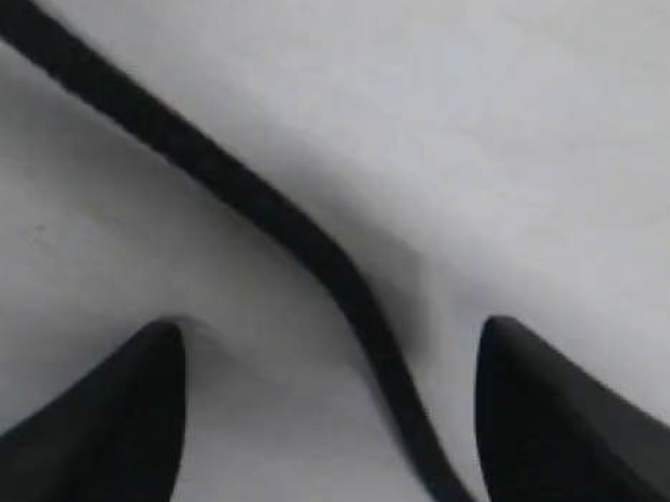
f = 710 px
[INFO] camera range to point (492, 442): 11.4 centimeters
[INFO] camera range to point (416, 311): 14.1 centimeters
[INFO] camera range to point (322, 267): 13.1 centimeters
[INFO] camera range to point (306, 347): 13.7 centimeters
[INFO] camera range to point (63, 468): 7.2 centimeters
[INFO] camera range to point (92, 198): 11.6 centimeters
